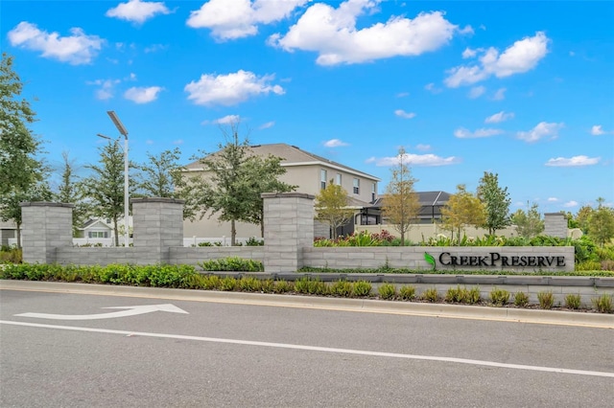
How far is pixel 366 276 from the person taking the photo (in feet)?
40.7

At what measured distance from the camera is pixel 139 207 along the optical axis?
51.7 ft

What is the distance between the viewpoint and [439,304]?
1068cm

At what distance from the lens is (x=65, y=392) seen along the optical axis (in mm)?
5715

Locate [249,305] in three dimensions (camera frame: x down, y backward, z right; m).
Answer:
(2.13, -11.42, -1.20)

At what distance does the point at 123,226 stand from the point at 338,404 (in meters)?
37.0

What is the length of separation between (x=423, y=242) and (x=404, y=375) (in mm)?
9853

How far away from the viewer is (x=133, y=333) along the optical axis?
8.57m

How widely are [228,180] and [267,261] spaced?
660 inches

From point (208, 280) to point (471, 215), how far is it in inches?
1105

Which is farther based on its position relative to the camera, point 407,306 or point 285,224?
point 285,224

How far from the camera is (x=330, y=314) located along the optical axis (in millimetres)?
10289

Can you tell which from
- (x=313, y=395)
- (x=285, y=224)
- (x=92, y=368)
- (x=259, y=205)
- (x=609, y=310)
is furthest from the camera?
(x=259, y=205)

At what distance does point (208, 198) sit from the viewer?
30.3m

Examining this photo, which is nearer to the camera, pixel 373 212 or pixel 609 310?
pixel 609 310

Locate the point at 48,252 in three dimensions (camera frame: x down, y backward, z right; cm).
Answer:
(155, -1730, -825)

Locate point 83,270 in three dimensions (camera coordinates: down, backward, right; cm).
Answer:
(183, -1488, -612)

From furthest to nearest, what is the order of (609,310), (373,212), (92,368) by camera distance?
(373,212)
(609,310)
(92,368)

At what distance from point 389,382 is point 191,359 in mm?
2585

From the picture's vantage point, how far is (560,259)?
12891 millimetres

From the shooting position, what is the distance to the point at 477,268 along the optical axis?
13.4 meters

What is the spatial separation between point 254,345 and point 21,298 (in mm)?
7998

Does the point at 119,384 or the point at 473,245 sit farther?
the point at 473,245
